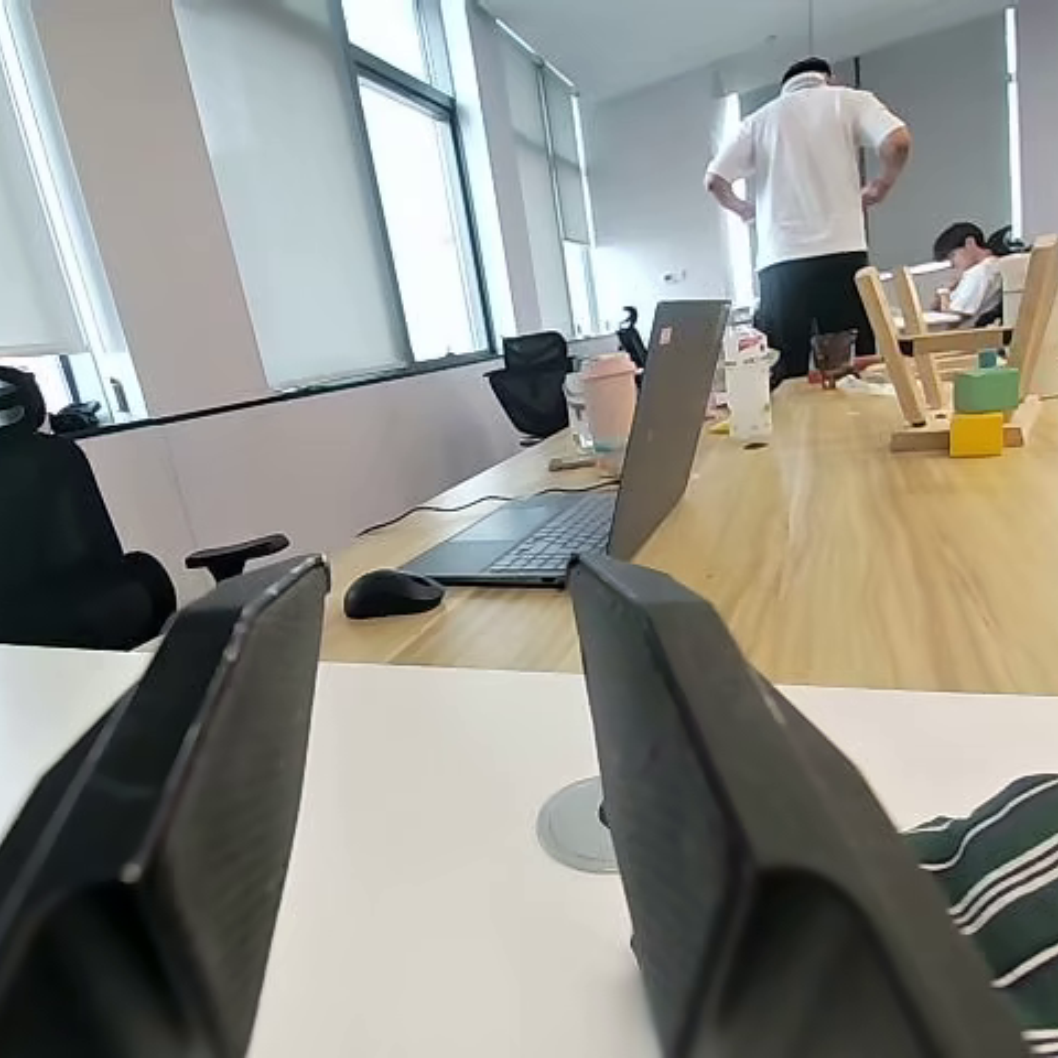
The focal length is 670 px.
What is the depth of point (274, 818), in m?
0.074
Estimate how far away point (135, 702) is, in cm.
6.3
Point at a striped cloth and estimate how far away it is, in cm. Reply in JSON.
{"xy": [1030, 871], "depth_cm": 16.9}
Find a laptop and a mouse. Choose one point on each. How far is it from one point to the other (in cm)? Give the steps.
Laptop: at (525, 545), depth: about 72.1 cm
Mouse: at (384, 594), depth: about 61.3 cm
Offset in the image plane: about 15.2 cm
Depth offset = 72.1 - 61.3 = 10.8 cm
Total distance = sqrt(offset in the image plane^2 + depth offset^2) = sqrt(15.2^2 + 10.8^2) = 18.6 cm
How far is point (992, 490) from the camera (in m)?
0.608
